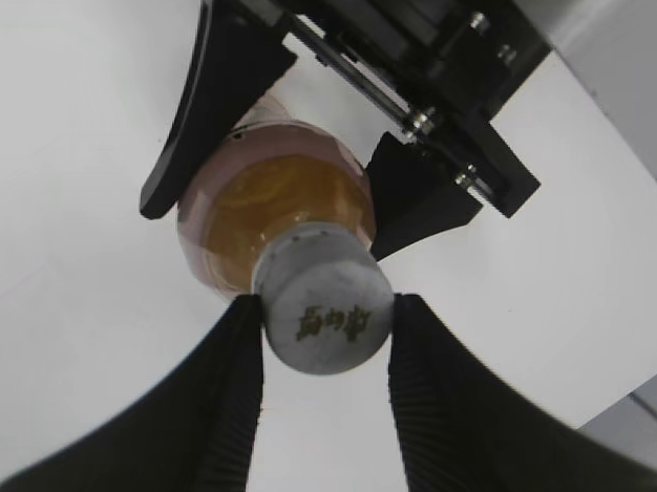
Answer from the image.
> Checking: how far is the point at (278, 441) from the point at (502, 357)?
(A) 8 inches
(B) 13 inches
(A) 8 inches
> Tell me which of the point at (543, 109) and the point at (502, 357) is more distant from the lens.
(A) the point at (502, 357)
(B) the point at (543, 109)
(A) the point at (502, 357)
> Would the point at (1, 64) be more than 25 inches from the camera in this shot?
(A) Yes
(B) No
(B) No
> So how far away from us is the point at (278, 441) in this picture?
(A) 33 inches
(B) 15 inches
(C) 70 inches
(B) 15 inches
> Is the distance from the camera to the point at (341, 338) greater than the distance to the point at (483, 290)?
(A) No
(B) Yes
(A) No
